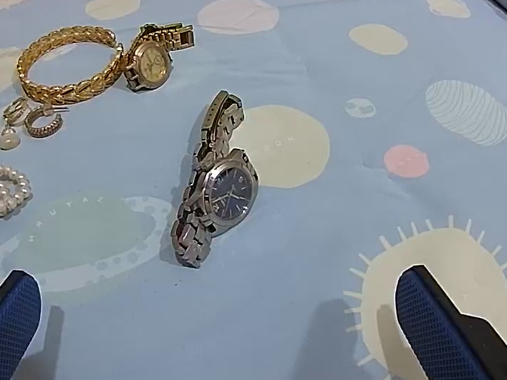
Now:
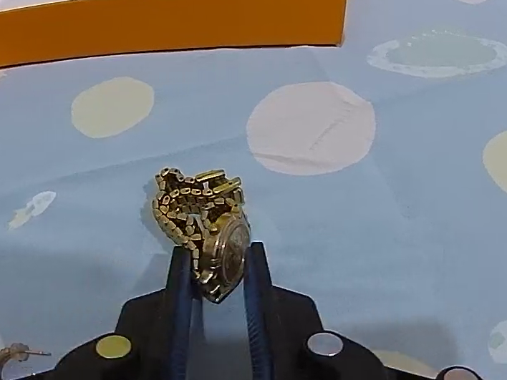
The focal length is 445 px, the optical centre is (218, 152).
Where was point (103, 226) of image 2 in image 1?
[107, 54]
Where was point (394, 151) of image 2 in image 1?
[288, 26]
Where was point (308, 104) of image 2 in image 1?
[236, 6]
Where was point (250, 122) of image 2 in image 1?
[200, 12]
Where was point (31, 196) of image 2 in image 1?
[57, 47]
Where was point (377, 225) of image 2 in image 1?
[273, 54]
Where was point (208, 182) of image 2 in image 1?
[171, 27]
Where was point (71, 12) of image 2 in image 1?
out of view
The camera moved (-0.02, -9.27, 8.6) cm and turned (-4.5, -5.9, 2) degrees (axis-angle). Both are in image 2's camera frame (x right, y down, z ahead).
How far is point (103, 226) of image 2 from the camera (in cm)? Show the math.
Same point in image 1: (107, 54)
Lens distortion: too large to triangulate
Depth ≈ 14.1 cm
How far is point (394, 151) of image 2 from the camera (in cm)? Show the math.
Same point in image 1: (288, 26)
Lens distortion: too large to triangulate
Depth ≈ 14.8 cm
